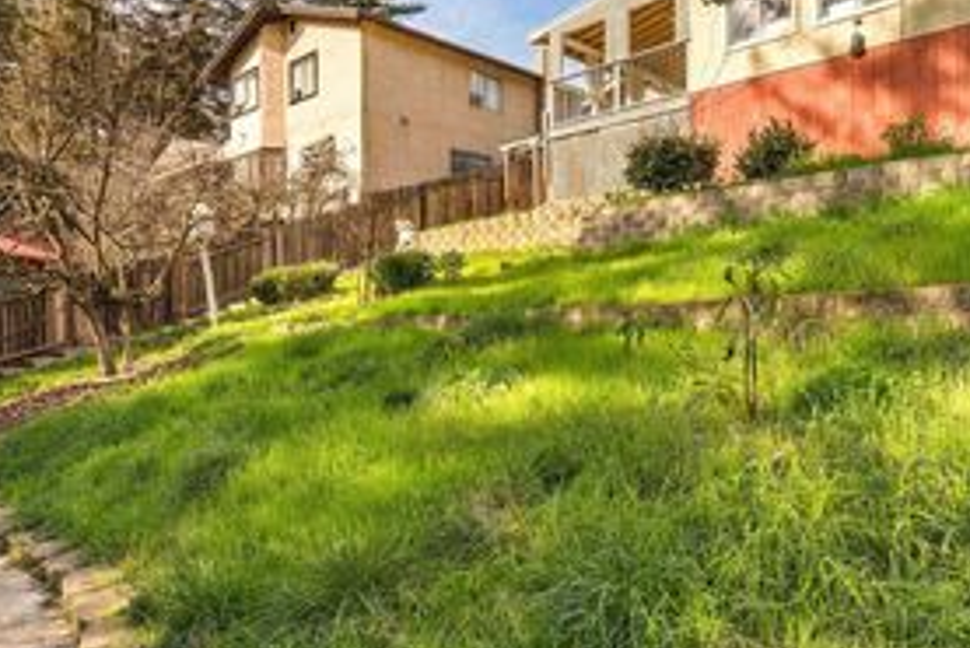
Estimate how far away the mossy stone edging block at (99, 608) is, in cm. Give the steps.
Opposite edges: (60, 604), (129, 604)
Real size ≈ 31.4 cm
Size in pixels = 129 − 60 = 69 px
Focal length ≈ 800 px
Distance from the camera = focal length × real size / size in pixels = 800 × 31.4 / 69 = 364.1 cm
